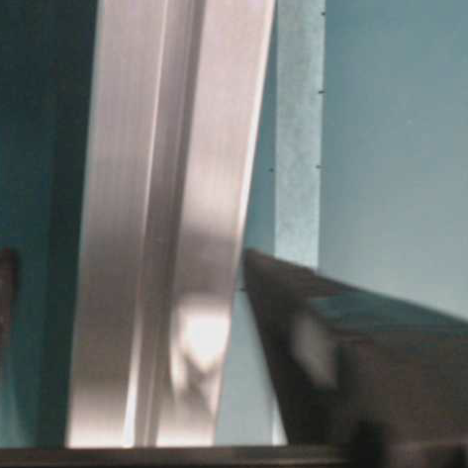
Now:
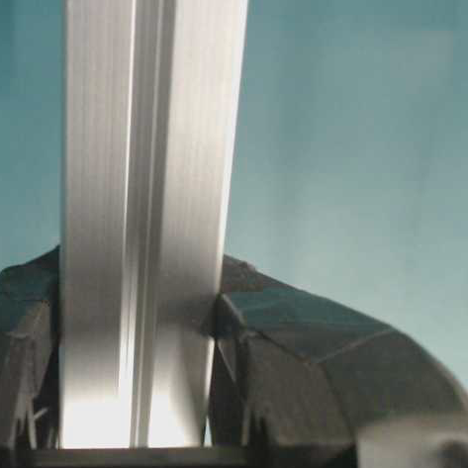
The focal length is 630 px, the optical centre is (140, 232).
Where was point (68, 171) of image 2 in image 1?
moved
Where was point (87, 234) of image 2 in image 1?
moved
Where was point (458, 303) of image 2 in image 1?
out of view
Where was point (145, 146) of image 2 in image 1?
moved
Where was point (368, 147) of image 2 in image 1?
out of view
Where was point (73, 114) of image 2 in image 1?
moved
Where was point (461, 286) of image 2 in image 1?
out of view
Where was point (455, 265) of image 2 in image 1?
out of view
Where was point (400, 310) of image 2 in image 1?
out of view
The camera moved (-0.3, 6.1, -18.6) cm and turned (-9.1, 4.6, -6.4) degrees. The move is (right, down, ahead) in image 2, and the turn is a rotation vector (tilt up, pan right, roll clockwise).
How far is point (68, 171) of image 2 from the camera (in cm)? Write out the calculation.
In image 1: it moved, so can't triangulate
Depth by eye ≈ 11.2 cm
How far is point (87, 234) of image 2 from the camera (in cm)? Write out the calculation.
In image 1: it moved, so can't triangulate
Depth by eye ≈ 11.5 cm
